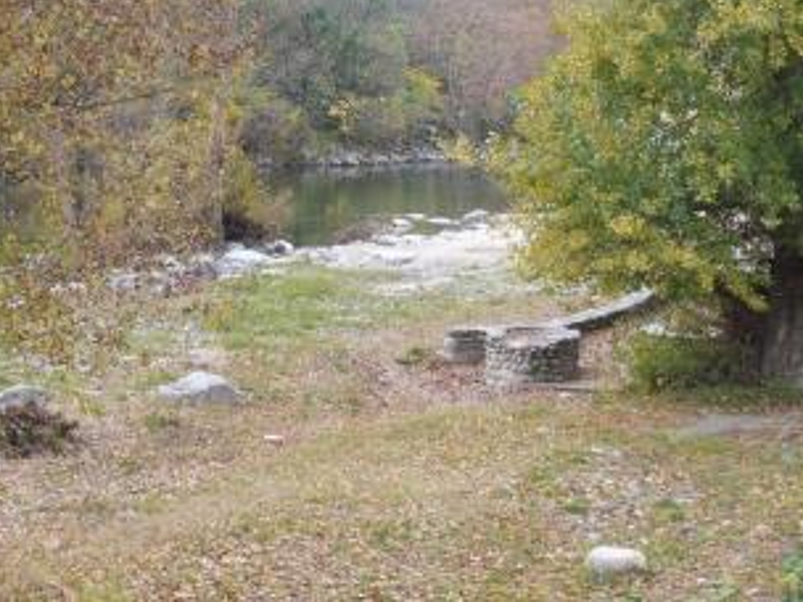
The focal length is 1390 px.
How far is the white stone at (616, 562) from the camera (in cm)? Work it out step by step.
Opposite edges: (585, 561), (647, 561)
Physical size ≈ 34.1 cm
Size in the image = 647 − 585 = 62 px
Depth = focal length × physical size / size in the image = 1390 × 34.1 / 62 = 764.5 cm
